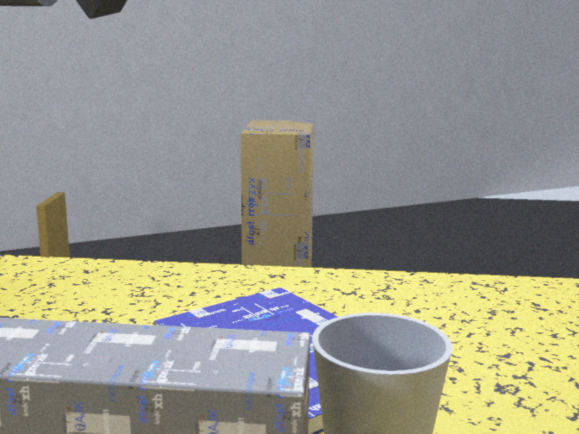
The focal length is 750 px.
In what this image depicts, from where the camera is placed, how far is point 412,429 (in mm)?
387

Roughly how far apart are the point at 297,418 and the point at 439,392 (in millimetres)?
98

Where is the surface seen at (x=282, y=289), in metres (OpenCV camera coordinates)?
(-0.007, 0.064, 0.663)

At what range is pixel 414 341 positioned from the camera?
431mm

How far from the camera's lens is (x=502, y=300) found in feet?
2.241

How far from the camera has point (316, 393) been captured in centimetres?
48.9

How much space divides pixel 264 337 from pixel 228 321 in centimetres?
22.0

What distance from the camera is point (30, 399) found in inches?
13.32

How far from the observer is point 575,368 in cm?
56.0

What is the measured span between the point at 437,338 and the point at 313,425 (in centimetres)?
10.5

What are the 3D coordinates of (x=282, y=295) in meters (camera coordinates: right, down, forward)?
(-0.006, 0.068, 0.649)

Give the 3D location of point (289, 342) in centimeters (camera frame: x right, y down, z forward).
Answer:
(0.0, 6.3, 37.5)

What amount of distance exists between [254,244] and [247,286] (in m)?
1.275

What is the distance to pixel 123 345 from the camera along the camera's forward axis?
368mm

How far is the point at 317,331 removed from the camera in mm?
415

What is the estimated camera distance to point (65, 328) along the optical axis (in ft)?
1.268
